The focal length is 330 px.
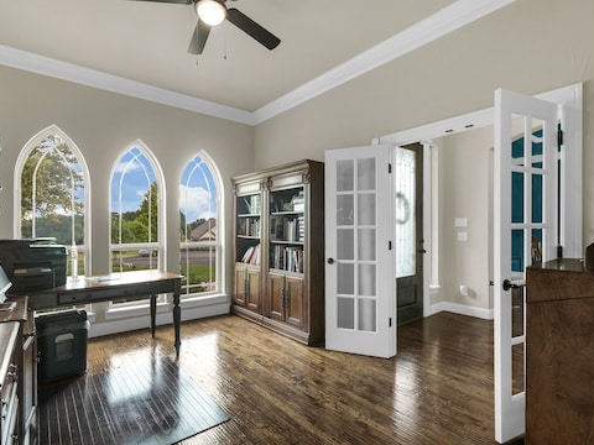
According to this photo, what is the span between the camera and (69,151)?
3642mm

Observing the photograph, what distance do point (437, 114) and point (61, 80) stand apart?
388 cm

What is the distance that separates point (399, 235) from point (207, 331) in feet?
8.83

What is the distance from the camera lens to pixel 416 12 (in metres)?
2.80

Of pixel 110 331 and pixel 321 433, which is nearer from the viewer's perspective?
pixel 321 433

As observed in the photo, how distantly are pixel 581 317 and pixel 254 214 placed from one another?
347cm

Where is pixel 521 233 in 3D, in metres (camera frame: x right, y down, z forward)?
(1.53, 0.07, 2.39)

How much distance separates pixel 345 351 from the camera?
134 inches

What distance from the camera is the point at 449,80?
114 inches

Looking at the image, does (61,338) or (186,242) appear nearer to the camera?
(61,338)

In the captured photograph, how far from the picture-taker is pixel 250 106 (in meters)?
4.80

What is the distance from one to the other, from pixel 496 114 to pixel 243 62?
2.52m

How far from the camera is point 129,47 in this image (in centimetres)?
314

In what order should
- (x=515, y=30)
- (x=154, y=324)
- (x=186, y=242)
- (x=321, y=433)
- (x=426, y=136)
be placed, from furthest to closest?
(x=186, y=242) > (x=154, y=324) > (x=426, y=136) > (x=515, y=30) > (x=321, y=433)

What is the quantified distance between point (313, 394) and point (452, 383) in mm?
1150

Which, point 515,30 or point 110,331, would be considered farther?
point 110,331

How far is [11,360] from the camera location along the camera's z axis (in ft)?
4.39

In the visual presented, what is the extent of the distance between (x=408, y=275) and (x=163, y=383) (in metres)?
3.24

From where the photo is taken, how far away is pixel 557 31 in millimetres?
2335

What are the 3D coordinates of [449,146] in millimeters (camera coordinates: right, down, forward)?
(2184, -1099, 4974)

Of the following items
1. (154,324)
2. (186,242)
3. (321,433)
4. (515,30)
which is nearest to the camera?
(321,433)

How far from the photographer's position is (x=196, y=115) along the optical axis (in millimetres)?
4525

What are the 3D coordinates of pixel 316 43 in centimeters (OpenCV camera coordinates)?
(17, -172, 322)
